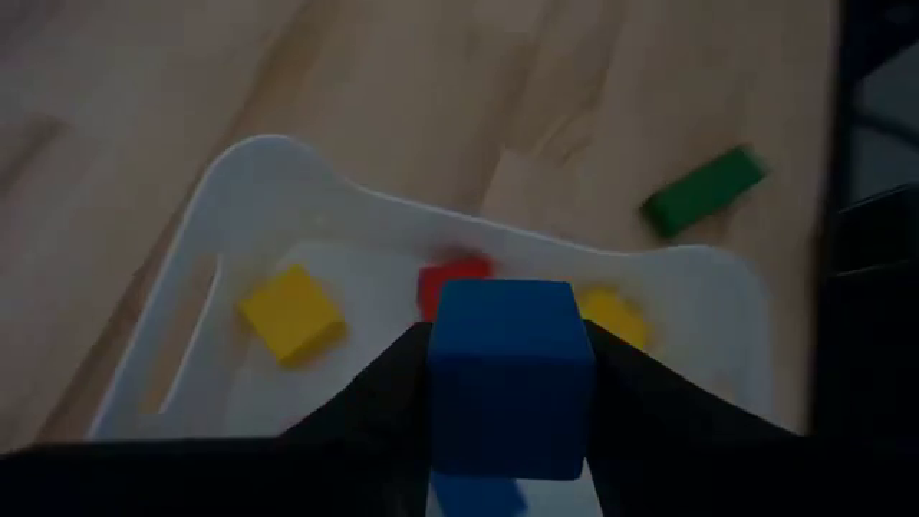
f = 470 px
**After spinning the image half a turn, is the yellow cube located at (289, 309) on the right-hand side?**
Yes.

**Stretching a string straight from the camera to each, which of the small blue cube located at (511, 368) or the yellow cube located at (289, 309) needs less string?**
The small blue cube.

**Would you need to subtract from the yellow cube located at (289, 309)'s x-coordinate to reach the centre's x?**
No.

